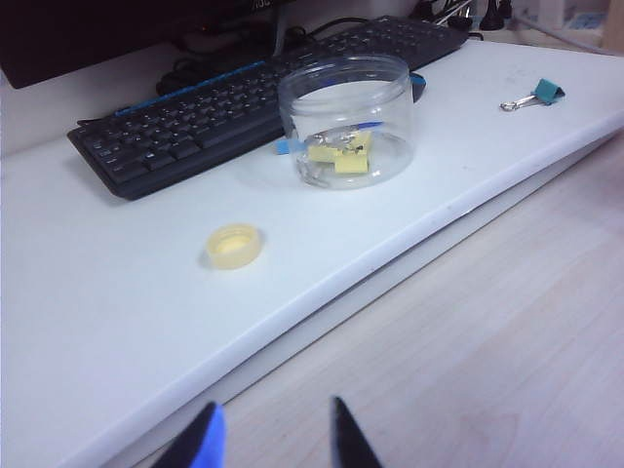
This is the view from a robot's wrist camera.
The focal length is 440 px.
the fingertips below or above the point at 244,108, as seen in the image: below
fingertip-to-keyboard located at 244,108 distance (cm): 38
